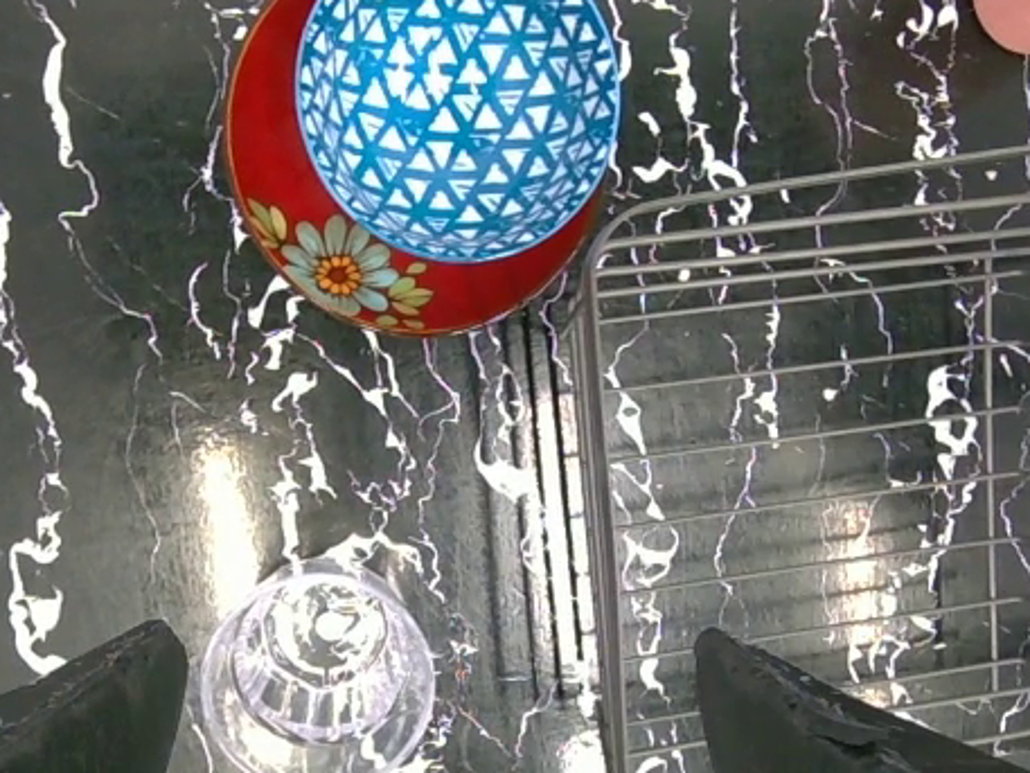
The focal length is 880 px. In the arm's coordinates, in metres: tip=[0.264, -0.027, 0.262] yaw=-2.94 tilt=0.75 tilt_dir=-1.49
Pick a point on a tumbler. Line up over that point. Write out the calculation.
Tumbler: at (316, 677)
Where the gripper would land: (386, 489)
Error right in the picture ~ -0.032 m
Error up in the picture ~ -0.085 m
Picture right, in the arm's axes = (cos(yaw), sin(yaw)) = (cos(-2.94), sin(-2.94)) = (-0.980, -0.200)
Picture up, in the arm's axes = (-sin(yaw), cos(yaw)) = (0.200, -0.980)
Move = error right * picture right + error up * picture up = -0.032 * (-0.980, -0.200) + (-0.085) * (0.200, -0.980) = (0.014, 0.090) m
Target = tip + move = (0.264, -0.027) + (0.014, 0.090) = (0.278, 0.063) m
Length of the move = sqrt(0.014**2 + 0.090**2) = 0.091 m
Lined up already (within 0.02 m)? 0.091 >= 0.02, so no
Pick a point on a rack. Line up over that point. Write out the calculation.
Rack: at (902, 487)
Where the gripper would land: (386, 489)
Error right in the picture ~ 0.249 m
Error up in the picture ~ 0.002 m
Picture right, in the arm's axes = (cos(yaw), sin(yaw)) = (cos(-2.94), sin(-2.94)) = (-0.980, -0.200)
Picture up, in the arm's axes = (-sin(yaw), cos(yaw)) = (0.200, -0.980)
Move = error right * picture right + error up * picture up = 0.249 * (-0.980, -0.200) + 0.002 * (0.200, -0.980) = (-0.244, -0.052) m
Target = tip + move = (0.264, -0.027) + (-0.244, -0.052) = (0.020, -0.079) m
Length of the move = sqrt((-0.244)**2 + (-0.052)**2) = 0.249 m
Lined up already (within 0.02 m)? 0.249 >= 0.02, so no
